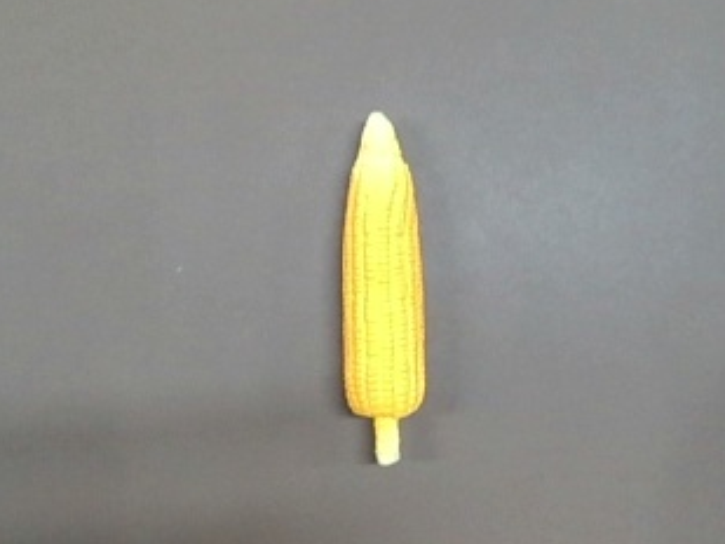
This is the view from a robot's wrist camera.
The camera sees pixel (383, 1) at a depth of 57.2 centimeters.
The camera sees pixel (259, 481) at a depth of 56.7 centimeters.
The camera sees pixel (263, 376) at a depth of 56.9 centimeters.
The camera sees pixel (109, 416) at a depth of 56.8 centimeters.
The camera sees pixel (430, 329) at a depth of 56.9 centimeters.
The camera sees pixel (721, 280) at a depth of 56.7 centimeters.
